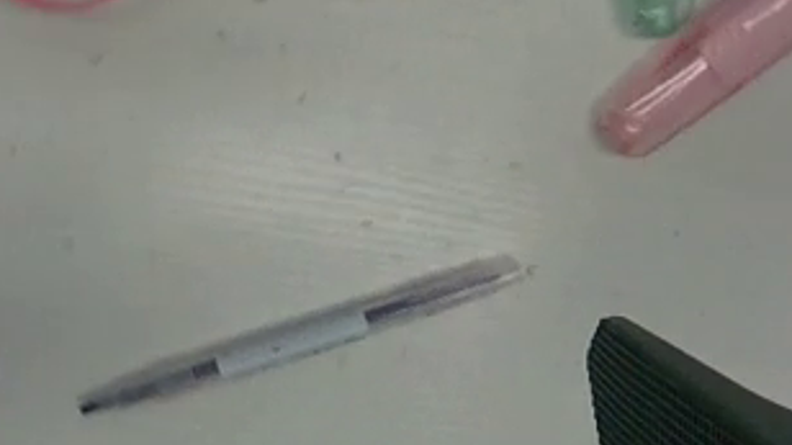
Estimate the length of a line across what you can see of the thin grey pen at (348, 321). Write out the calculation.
Physical span ~ 14.8 cm
Endpoints: (82, 407), (520, 266)
Span in pixels = sqrt((520 - 82)**2 + (407 - 266)**2) = 460 px
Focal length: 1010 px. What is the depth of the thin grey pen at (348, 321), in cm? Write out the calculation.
Depth = focal length * physical span / span in pixels = 1010 * 14.8 / 460 = 32.5 cm
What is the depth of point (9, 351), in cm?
30.7
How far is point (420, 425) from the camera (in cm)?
33.9
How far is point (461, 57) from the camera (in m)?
0.307
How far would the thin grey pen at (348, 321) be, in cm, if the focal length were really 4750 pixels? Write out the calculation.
Depth = focal length * physical span / span in pixels = 4750 * 14.8 / 460 = 152.8 cm
